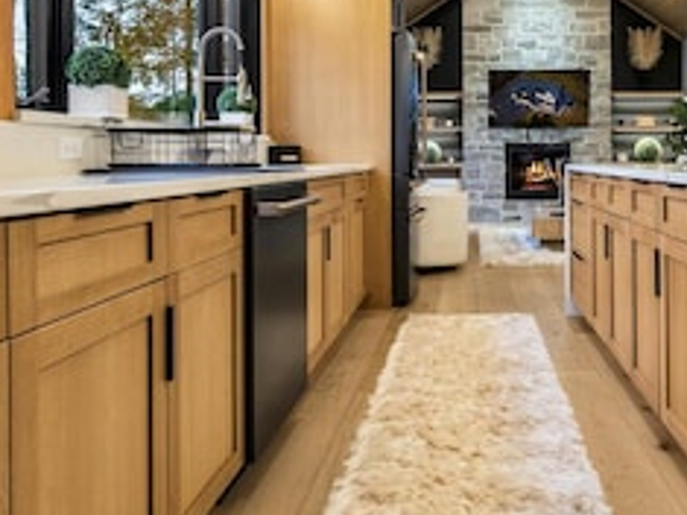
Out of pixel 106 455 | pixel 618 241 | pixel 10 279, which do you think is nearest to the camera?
pixel 10 279

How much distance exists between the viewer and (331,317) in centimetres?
335

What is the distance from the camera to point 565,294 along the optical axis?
14.4 ft

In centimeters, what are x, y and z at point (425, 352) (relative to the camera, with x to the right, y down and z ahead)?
(42, 42, 344)

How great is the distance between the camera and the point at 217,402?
74.8 inches

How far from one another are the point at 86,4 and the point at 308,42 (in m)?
2.11

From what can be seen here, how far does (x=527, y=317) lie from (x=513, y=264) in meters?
2.17

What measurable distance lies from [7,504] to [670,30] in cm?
1084

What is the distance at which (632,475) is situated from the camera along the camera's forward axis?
204 cm

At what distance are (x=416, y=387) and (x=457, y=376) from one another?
21cm

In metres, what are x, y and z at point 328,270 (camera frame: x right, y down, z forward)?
(-0.02, 0.04, 3.29)

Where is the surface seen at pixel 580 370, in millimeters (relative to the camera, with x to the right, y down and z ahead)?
(1032, 468, 3045)

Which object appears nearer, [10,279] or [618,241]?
[10,279]

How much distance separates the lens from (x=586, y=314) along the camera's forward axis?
11.9 feet

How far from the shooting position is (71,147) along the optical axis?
2.39 metres

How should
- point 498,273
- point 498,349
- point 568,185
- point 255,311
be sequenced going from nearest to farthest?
point 255,311, point 498,349, point 568,185, point 498,273

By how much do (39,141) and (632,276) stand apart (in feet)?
6.36

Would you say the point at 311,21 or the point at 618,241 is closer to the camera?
the point at 618,241

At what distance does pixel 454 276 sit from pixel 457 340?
2186 mm

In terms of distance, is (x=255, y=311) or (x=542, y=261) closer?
(x=255, y=311)

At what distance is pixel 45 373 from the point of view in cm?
114

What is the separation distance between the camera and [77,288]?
1211 mm

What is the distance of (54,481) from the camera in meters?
1.18
